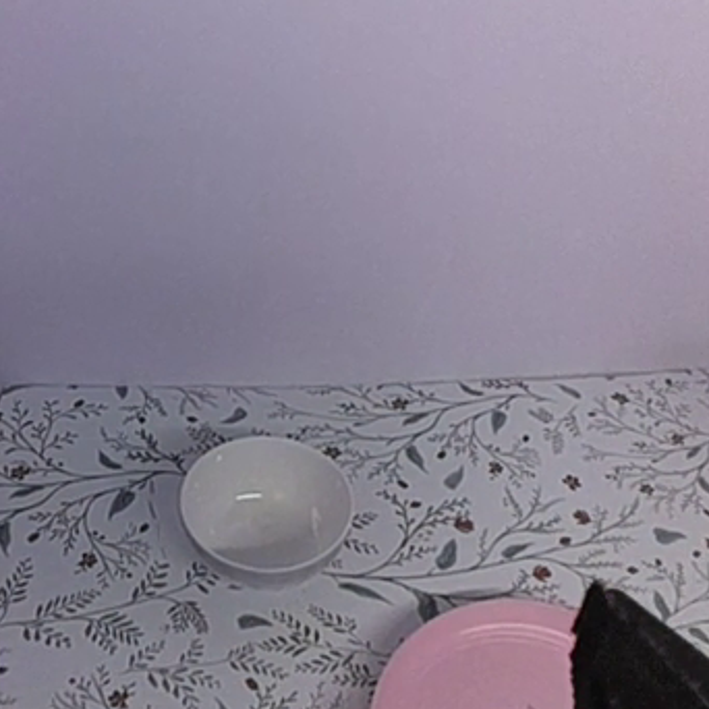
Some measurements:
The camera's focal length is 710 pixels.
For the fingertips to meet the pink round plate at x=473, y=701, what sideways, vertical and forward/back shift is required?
4.8 inches right, 12.7 inches down, 6.7 inches forward

